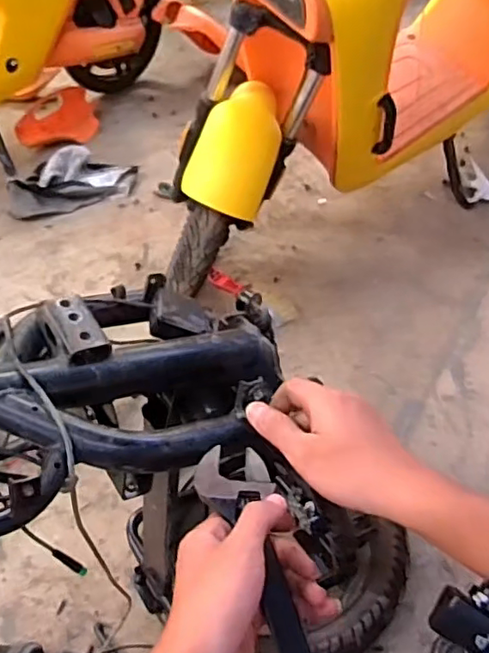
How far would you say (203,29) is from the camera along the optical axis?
6.209 feet

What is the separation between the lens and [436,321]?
3.868 ft

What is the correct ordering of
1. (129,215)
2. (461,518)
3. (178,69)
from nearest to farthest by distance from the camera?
1. (461,518)
2. (129,215)
3. (178,69)

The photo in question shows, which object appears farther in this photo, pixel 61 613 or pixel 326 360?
pixel 326 360

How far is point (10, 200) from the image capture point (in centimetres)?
156.5

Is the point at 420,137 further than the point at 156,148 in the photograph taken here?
No

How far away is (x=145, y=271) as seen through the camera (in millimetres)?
1353

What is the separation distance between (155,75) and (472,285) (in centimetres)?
139.7

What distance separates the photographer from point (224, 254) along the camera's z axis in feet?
4.464

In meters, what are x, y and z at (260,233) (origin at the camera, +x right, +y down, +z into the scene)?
(0.035, -0.211, 1.427)

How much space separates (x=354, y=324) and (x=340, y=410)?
2.590ft

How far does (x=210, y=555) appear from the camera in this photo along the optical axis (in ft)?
1.125

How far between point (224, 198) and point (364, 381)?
396 mm

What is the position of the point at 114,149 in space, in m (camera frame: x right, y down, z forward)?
(-0.386, -0.512, 1.800)

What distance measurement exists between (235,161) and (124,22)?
1.100m

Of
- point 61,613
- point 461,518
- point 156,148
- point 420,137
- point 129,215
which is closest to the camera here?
point 461,518

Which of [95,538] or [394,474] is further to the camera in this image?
[95,538]

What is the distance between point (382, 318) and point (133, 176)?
814 millimetres

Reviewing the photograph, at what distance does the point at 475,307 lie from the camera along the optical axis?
47.19 inches

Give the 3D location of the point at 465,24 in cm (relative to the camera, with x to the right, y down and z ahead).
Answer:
(44.7, -60.8, 133.4)

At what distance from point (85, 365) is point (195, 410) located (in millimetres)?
111

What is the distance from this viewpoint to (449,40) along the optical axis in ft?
4.472

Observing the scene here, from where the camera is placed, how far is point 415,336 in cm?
115.6
